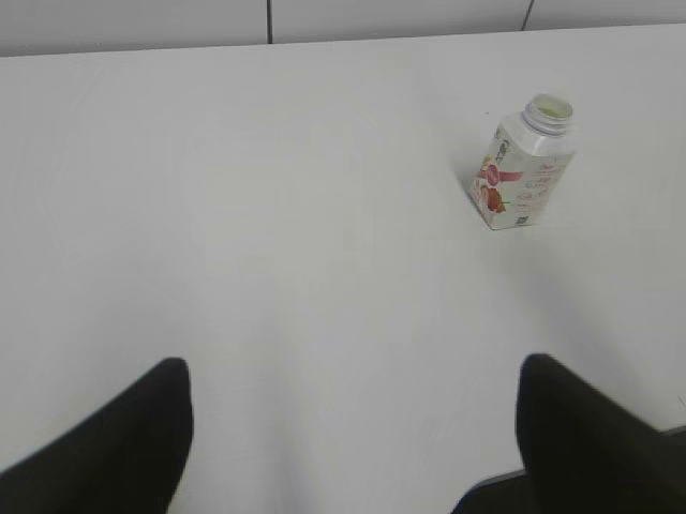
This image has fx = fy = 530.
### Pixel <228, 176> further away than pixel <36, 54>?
No.

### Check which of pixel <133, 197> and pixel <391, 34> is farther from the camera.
pixel <391, 34>

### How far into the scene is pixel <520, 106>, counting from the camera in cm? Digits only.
57.4

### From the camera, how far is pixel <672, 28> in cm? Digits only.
72.5

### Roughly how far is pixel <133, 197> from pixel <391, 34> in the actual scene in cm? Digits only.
41.7

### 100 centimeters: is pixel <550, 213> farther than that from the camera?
No.

